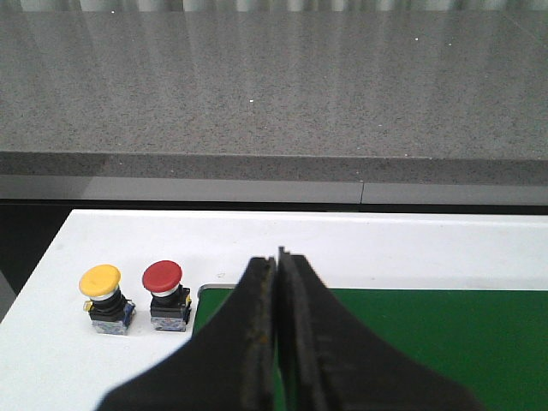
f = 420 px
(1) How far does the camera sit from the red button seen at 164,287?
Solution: 408 mm
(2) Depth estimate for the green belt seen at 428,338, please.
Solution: 359 mm
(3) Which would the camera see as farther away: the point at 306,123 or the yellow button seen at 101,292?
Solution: the point at 306,123
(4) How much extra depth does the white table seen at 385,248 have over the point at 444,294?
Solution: 145 mm
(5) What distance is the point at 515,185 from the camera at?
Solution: 551 mm
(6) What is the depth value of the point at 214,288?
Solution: 410 mm
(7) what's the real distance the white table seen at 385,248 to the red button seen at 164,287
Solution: 280 mm
